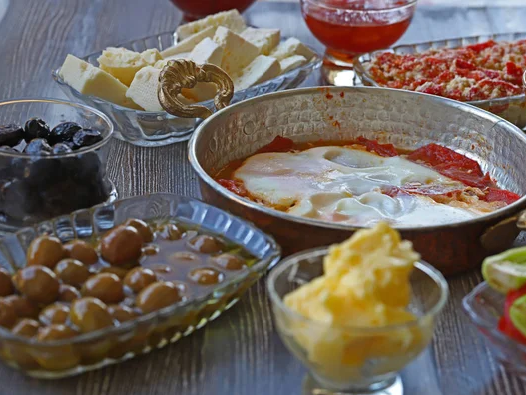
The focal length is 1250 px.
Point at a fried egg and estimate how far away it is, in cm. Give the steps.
Position in the image: (348, 186)
Edges: (235, 172), (476, 212)
Size in the image = √((476 - 235)² + (212 - 172)²) = 244 px
Real size ≈ 14.0 cm
Distance = focal length · real size / size in the image = 1250 · 14.0 / 244 = 71.7 cm
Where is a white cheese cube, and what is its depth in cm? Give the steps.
Position in the image: (94, 81)
Edges: (62, 65), (137, 106)
Size in the image = √((137 - 62)² + (106 - 65)²) = 85 px
Real size ≈ 5.3 cm
Distance = focal length · real size / size in the image = 1250 · 5.3 / 85 = 77.9 cm
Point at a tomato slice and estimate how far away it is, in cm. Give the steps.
Position in the image: (378, 147)
Edges: (356, 139), (398, 154)
Size in the image = √((398 - 356)² + (154 - 139)²) = 45 px
Real size ≈ 2.7 cm
Distance = focal length · real size / size in the image = 1250 · 2.7 / 45 = 75.0 cm
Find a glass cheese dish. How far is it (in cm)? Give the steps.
Position in the image: (162, 120)
Edges: (70, 98), (319, 66)
Size in the image = √((319 - 70)² + (98 - 66)²) = 251 px
Real size ≈ 15.9 cm
Distance = focal length · real size / size in the image = 1250 · 15.9 / 251 = 79.2 cm
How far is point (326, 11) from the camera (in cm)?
89.5
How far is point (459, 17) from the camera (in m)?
1.065
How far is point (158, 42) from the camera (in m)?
0.922
